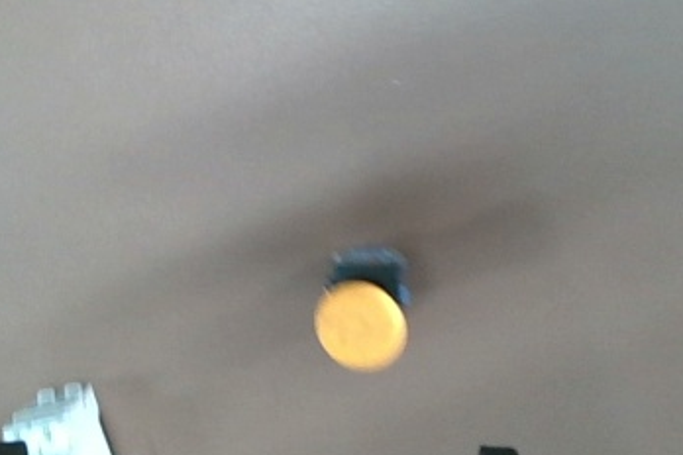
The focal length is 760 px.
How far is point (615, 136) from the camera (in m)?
0.39
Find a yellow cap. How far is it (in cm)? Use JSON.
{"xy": [360, 322], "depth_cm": 33.6}
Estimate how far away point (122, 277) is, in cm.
42.5
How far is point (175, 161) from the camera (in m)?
0.41
